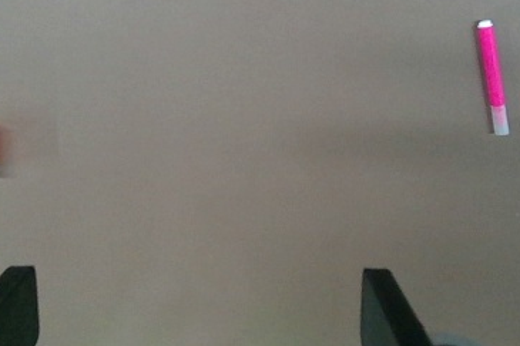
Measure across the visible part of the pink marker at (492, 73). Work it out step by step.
True size ~ 13.3 cm
Edges: (484, 20), (502, 134)
Size in pixels = sqrt((502 - 484)**2 + (134 - 20)**2) = 115 px
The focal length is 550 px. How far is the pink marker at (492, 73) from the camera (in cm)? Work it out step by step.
Depth = focal length * true size / size in pixels = 550 * 13.3 / 115 = 63.6 cm
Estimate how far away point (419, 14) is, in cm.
60.8
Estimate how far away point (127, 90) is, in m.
0.643
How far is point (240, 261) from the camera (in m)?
0.685
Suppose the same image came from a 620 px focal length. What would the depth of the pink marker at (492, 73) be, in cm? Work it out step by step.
Depth = focal length * true size / size in pixels = 620 * 13.3 / 115 = 71.7 cm
